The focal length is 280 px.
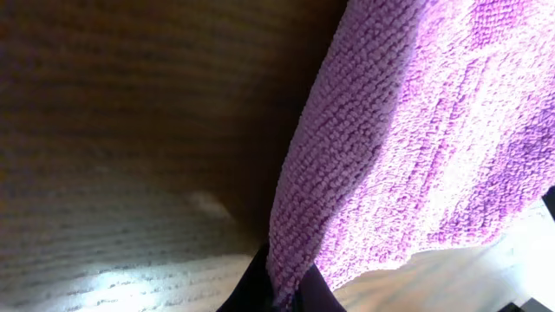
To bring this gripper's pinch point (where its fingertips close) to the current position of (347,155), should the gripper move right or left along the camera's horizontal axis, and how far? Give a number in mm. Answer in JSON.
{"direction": "right", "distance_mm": 19}

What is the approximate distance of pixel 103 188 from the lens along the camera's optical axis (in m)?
0.06

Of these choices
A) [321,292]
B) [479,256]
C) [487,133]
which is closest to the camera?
[321,292]

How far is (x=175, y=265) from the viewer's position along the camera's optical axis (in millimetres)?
82

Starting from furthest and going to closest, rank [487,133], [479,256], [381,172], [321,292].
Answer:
[479,256], [487,133], [381,172], [321,292]

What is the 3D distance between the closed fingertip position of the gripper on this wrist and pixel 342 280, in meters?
0.05

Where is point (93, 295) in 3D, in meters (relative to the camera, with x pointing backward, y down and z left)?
(-0.073, 0.036, 0.049)

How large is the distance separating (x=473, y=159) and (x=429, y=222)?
37 mm

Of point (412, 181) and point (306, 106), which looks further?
point (412, 181)

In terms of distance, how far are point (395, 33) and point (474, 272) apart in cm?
28.1

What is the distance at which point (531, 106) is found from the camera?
140mm

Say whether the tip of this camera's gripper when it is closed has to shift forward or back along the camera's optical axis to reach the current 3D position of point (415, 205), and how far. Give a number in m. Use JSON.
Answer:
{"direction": "forward", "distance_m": 0.031}

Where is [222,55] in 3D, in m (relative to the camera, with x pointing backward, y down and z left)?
(-0.063, -0.022, 0.013)

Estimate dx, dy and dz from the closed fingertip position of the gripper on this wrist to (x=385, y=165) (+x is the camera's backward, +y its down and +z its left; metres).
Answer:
(-0.012, -0.030, -0.041)

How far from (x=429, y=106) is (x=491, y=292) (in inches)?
14.30

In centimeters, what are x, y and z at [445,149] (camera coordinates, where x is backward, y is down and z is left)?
(-11.8, -0.3, -7.0)

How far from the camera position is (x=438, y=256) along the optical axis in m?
0.19

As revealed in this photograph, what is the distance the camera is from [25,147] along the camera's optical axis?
0.171 feet

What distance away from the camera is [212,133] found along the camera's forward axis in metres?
0.07

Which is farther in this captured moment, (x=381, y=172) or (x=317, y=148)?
(x=381, y=172)

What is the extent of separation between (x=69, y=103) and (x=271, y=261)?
2.28 inches

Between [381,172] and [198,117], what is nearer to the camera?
[198,117]

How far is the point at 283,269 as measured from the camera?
72 millimetres

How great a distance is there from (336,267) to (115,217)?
0.09 metres

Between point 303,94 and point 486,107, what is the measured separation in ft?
0.32

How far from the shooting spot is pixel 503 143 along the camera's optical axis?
0.470 feet

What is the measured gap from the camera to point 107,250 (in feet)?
0.23
